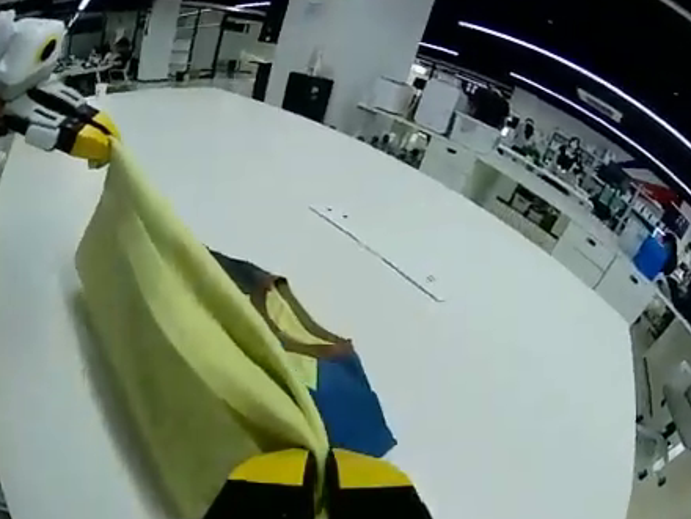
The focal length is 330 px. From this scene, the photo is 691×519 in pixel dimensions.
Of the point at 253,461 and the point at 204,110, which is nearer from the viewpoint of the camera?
the point at 253,461

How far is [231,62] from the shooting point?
502.5cm

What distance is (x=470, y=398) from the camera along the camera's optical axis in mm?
337

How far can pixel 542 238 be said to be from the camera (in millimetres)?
3751

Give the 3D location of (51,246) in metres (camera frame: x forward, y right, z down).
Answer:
(0.328, -0.407, -0.033)

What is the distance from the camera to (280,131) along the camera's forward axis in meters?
1.057

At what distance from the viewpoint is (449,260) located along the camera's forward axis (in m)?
0.603

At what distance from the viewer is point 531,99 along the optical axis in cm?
516.0

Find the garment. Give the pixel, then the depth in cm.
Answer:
(186, 346), 12.9 cm

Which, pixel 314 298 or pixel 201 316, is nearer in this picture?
pixel 201 316

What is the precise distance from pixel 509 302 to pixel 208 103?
140.2 centimetres

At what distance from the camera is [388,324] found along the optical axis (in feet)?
1.322

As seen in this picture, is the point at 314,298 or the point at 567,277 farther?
the point at 567,277

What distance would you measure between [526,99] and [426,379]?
6.801m

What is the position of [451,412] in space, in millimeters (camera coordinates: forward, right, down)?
(315, 117, 159)

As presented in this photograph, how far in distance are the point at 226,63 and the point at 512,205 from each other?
5.294 meters

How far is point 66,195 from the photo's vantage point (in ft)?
1.430

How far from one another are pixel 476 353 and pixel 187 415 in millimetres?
376
